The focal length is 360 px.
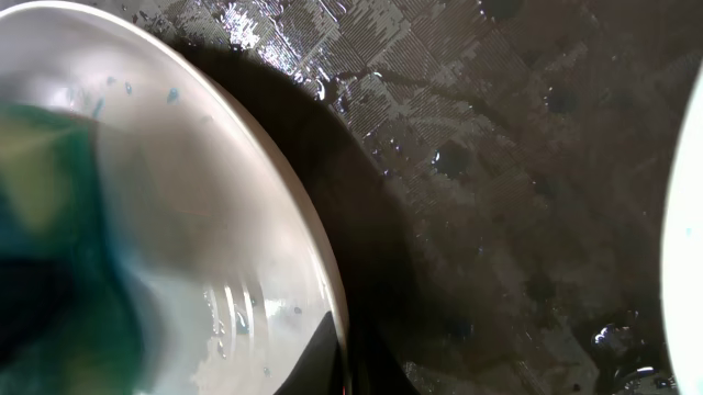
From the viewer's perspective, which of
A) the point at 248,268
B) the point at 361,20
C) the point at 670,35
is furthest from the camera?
the point at 248,268

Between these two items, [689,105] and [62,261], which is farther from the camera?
[62,261]

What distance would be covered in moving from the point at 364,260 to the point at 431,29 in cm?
5.7

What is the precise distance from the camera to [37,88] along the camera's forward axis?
4.75 inches

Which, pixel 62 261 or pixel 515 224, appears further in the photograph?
pixel 62 261

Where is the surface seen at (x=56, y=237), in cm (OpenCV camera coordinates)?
(-9.7, 1.4, 11.7)

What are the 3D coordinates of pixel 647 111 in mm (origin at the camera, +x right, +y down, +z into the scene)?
(55, -16, 65)

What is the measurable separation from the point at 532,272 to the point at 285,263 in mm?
61

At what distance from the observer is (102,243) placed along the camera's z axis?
12.3 cm

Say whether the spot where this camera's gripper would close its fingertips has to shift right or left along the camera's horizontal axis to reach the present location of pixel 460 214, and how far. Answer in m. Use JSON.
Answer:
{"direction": "right", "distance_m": 0.026}

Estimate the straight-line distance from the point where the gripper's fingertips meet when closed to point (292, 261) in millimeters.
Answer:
23

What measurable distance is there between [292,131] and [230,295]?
0.176 ft

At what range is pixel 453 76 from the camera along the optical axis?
0.251 feet

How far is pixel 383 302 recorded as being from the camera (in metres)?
0.094

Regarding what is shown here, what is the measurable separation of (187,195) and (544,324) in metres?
0.100

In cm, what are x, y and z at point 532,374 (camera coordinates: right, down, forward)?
(4.3, 4.2, 8.2)

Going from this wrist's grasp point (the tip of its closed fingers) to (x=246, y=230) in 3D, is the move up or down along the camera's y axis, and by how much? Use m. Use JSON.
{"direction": "up", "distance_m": 0.025}

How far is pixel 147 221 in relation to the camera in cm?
11.5

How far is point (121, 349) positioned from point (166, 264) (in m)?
0.038

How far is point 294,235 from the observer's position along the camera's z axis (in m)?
0.094

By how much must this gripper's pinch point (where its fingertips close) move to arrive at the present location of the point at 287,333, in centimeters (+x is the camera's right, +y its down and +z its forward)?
(-1.7, 0.5, 0.8)

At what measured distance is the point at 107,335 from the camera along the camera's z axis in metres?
0.122

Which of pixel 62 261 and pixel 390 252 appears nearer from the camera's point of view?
pixel 390 252

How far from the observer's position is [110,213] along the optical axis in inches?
4.76

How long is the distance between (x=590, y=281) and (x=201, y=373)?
0.386 ft

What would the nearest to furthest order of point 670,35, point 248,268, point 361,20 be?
point 670,35 < point 361,20 < point 248,268

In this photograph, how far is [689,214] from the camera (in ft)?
0.212
